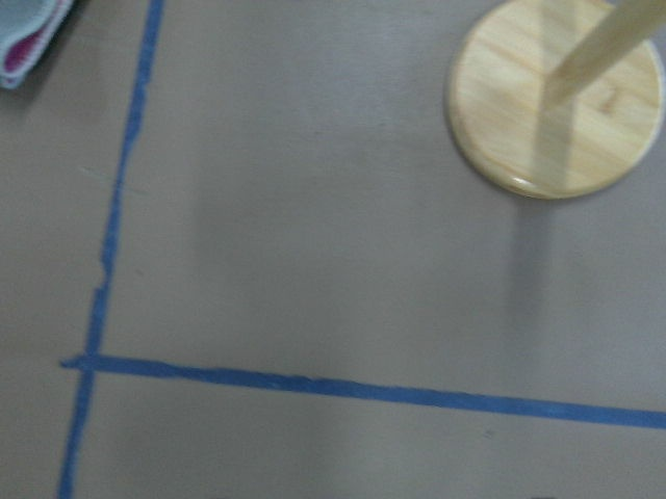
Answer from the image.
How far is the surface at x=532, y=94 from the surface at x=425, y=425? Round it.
21 centimeters

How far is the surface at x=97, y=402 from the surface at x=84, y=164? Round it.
15 centimeters

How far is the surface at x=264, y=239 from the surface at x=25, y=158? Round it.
16 centimeters

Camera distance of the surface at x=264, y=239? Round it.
30 centimeters

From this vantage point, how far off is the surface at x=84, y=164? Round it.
30 centimeters

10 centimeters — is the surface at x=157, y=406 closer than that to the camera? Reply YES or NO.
NO

